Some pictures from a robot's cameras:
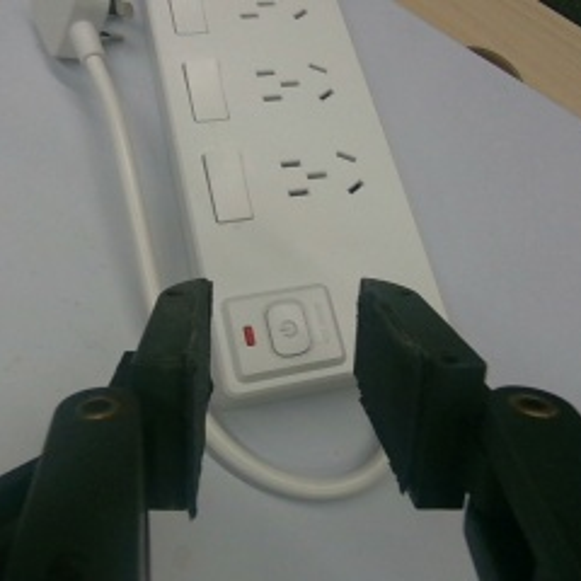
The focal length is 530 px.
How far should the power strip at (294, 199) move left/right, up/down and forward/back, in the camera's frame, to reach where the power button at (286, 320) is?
left 0.2in / down 1.7in / back 0.7in
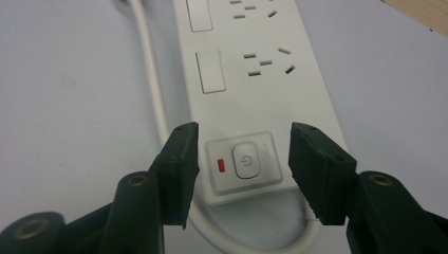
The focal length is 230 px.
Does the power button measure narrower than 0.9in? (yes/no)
yes
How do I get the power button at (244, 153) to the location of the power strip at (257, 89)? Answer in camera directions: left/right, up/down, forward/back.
right 0.4in / up 1.5in / forward 0.6in
